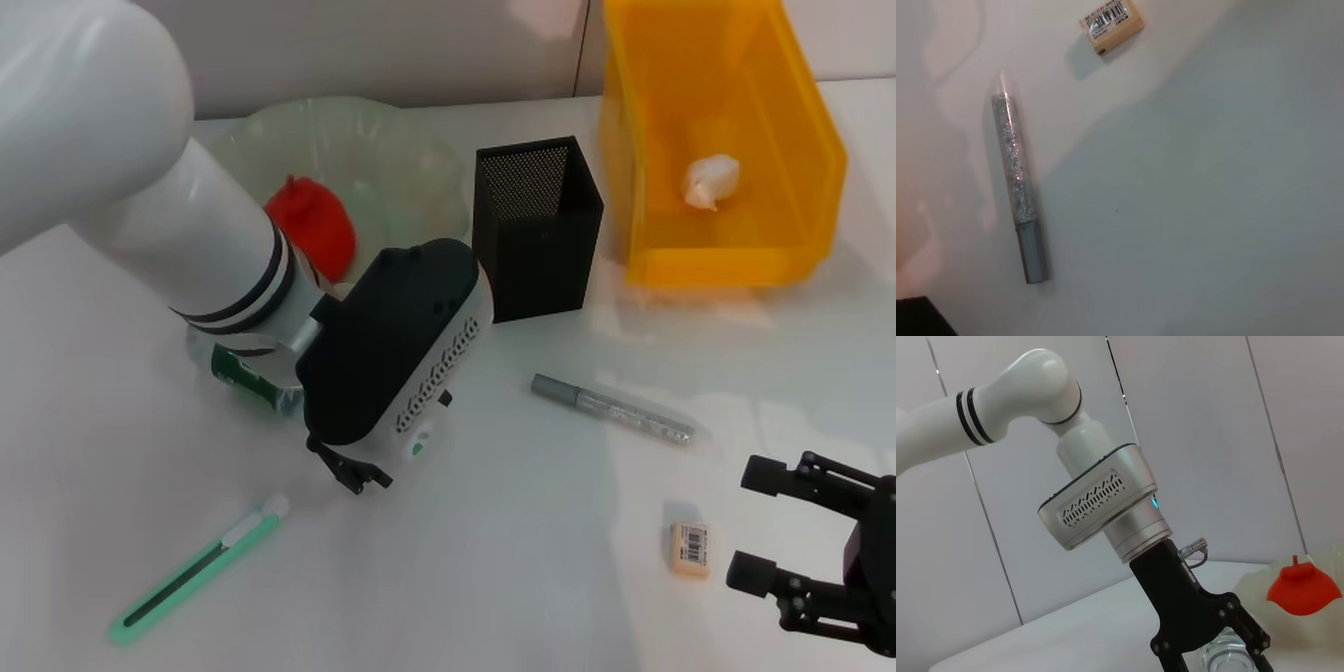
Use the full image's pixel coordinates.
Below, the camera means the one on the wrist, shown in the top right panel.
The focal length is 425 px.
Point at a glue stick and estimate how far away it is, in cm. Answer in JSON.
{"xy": [1020, 188], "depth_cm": 24.0}
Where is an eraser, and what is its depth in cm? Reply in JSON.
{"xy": [1111, 24], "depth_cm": 24.0}
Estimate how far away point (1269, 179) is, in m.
0.211
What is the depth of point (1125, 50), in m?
0.248
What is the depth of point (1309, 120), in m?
0.211
